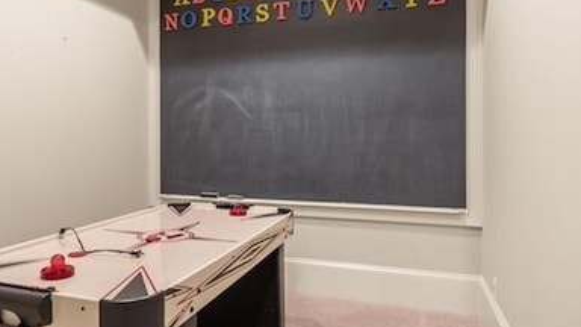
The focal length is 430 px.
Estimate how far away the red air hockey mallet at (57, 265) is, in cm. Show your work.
Edge pixels: (40, 271), (75, 271)
True size ~ 10.4 cm
Size in pixels = 75 - 40 = 35 px
Distance from the camera = focal length * true size / size in pixels = 430 * 10.4 / 35 = 127.8 cm
